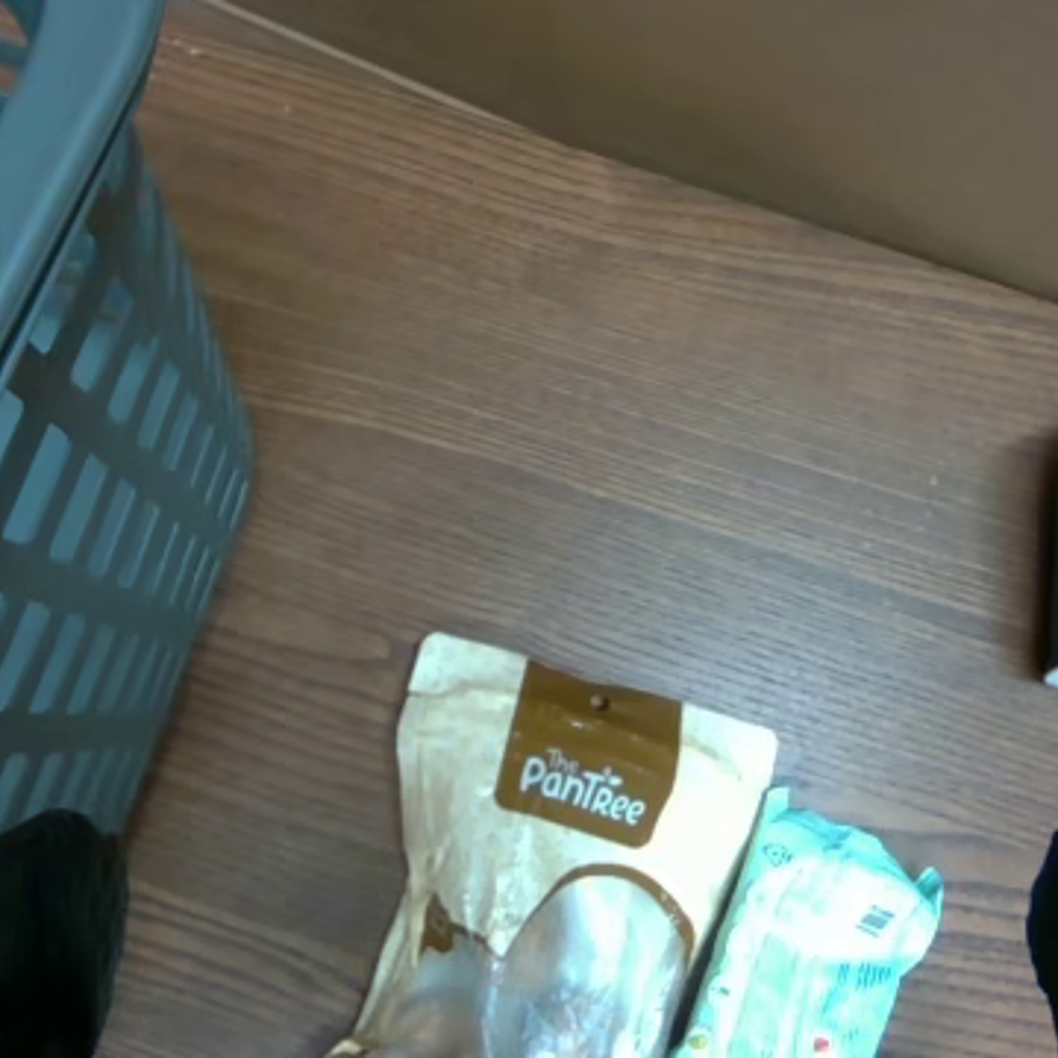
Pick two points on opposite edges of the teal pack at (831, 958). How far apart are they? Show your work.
Actual size ≈ 7.5 cm
Opposite edges: (725, 920), (899, 983)
Size in the image = √((899 - 725)² + (983 - 920)²) = 185 px
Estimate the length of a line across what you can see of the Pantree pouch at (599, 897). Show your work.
Actual size ≈ 12.3 cm
Opposite edges: (405, 848), (710, 925)
Size in the image = √((710 - 405)² + (925 - 848)²) = 315 px
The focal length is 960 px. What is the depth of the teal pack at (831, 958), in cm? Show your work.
Distance = focal length × actual size / size in the image = 960 × 7.5 / 185 = 38.9 cm
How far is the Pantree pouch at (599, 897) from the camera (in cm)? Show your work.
Distance = focal length × actual size / size in the image = 960 × 12.3 / 315 = 37.5 cm
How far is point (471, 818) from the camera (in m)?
0.36
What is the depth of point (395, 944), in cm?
37.6
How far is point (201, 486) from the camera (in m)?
0.33
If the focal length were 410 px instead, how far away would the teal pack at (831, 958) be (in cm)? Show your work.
Distance = focal length × actual size / size in the image = 410 × 7.5 / 185 = 16.6 cm
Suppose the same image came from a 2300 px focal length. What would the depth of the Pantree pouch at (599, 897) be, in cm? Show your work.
Distance = focal length × actual size / size in the image = 2300 × 12.3 / 315 = 89.8 cm
